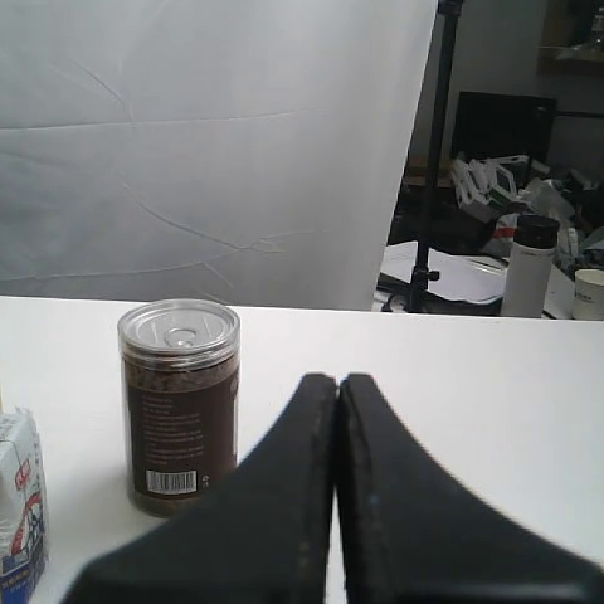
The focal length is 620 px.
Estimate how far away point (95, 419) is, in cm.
49.5
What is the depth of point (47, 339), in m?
0.615
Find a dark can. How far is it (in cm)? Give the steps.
Position in the image: (180, 345)
Endpoints: (123, 407), (235, 407)
Apparent size = 235 − 123 = 112 px
Physical size ≈ 6.9 cm
Depth = focal length × physical size ÷ apparent size = 620 × 6.9 ÷ 112 = 38.2 cm
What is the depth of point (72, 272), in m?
1.080
